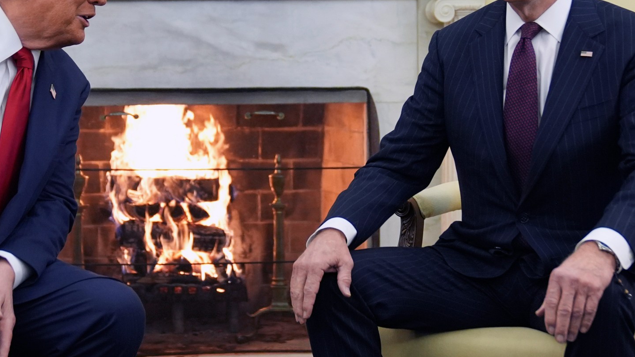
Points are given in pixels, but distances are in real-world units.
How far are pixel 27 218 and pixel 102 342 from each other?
304 mm

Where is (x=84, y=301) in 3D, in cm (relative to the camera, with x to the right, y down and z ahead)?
(-42, 23, 167)

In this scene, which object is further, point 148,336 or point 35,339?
point 148,336

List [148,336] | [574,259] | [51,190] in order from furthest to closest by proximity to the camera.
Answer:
[148,336] > [51,190] > [574,259]

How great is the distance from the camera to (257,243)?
3504 millimetres

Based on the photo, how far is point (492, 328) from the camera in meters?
1.76

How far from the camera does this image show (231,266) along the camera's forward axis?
348 centimetres

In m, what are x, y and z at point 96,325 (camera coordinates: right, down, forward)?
(-0.40, 0.27, 1.65)

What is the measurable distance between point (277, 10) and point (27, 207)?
191 centimetres

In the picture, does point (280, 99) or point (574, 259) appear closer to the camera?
point (574, 259)

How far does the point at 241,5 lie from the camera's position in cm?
345

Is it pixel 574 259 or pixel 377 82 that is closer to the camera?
pixel 574 259

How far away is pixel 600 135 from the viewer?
1.83 meters

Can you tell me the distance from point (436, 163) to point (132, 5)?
1754mm

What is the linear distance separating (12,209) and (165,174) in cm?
172

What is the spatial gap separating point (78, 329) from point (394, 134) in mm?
788

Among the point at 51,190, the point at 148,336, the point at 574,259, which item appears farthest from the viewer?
the point at 148,336

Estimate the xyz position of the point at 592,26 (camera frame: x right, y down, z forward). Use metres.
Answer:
(0.54, -0.30, 1.90)

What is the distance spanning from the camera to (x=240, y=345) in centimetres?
344

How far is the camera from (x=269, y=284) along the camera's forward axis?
3.52 metres

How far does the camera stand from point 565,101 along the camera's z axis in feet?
6.01

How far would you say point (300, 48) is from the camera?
3498 millimetres

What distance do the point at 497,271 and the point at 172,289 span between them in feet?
6.18
